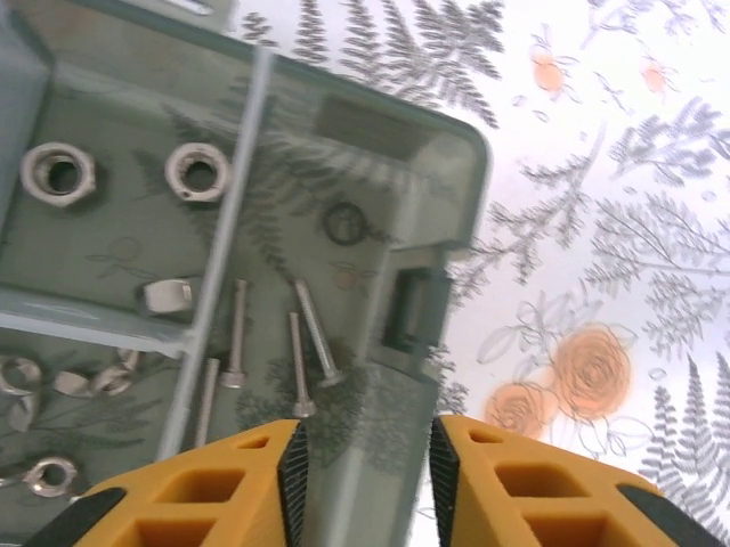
Q1. Before grasping the silver screw at (333, 376), should you move the gripper right?
A1. nope

Q2. Estimate how much forward motion is left before the fingertips draw even with the translucent organiser box at (356, 187). Reply in plain English.
A2. Moving straight along its axis, the tool tip reaches the level of the translucent organiser box at (356, 187) after 9.4cm.

Q3. Work out how much the end effector should move sideways and vertically to point at the translucent organiser box at (356, 187). Reply in plain English.
A3. The lateral and vertical move bringing the gripper in line with the translucent organiser box at (356, 187) is 0.4cm to the left and 2.9cm up.

Q4. Where along the depth axis is the silver screw at (333, 376), counting from the camera? Reply in plain English.
A4. From the lens, the silver screw at (333, 376) is about 16.1cm away.

